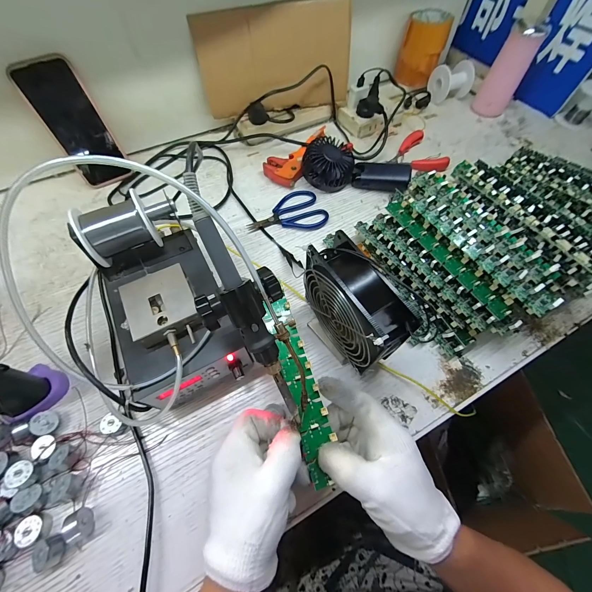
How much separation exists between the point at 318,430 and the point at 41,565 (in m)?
0.26

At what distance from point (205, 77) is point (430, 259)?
468mm

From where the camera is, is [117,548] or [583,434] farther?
[583,434]

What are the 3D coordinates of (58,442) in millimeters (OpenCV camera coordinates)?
(-246, 152, 286)

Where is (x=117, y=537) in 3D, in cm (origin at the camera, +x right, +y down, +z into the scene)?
(-16.7, 22.6, 25.8)

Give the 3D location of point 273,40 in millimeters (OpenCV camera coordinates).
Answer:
(-36, -409, 440)

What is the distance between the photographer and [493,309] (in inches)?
12.10

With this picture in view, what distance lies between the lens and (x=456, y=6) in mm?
576

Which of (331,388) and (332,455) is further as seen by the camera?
(331,388)

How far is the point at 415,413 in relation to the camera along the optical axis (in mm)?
309

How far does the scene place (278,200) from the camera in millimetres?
460

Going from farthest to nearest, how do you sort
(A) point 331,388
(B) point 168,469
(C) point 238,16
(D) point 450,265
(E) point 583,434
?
(E) point 583,434 > (C) point 238,16 > (D) point 450,265 > (B) point 168,469 > (A) point 331,388

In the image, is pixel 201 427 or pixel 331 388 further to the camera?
pixel 201 427

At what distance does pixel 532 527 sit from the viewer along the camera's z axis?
2.251ft

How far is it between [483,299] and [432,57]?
540 mm

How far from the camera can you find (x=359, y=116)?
0.53 meters

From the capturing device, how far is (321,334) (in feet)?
1.13

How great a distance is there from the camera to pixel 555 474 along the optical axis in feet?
2.15

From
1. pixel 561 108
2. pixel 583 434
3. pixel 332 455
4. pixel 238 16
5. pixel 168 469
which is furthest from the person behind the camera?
pixel 583 434

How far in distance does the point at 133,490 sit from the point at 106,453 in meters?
0.05

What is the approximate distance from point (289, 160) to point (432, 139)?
0.29 meters

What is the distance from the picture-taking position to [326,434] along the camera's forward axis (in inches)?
9.69

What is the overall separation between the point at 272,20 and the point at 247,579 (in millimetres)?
656
